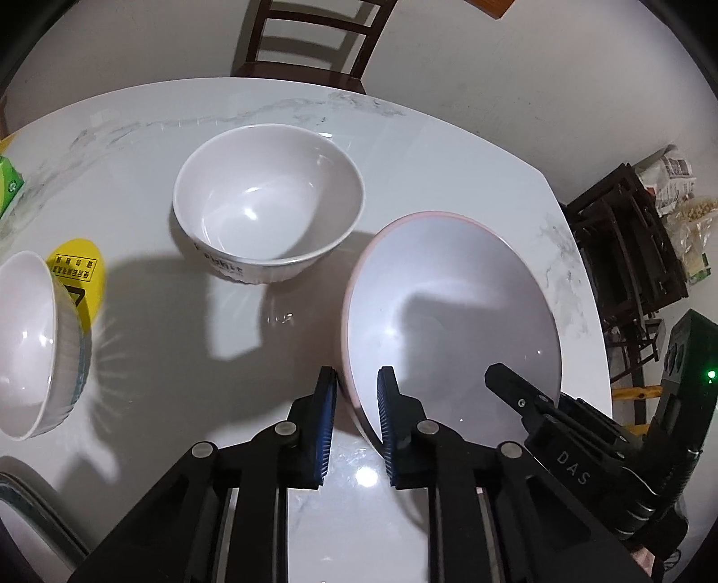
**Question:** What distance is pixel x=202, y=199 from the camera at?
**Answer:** About 15.2 cm.

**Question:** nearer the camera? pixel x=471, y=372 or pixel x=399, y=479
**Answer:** I'd say pixel x=399, y=479.

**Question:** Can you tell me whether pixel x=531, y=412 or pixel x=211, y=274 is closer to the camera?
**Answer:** Closer: pixel x=531, y=412

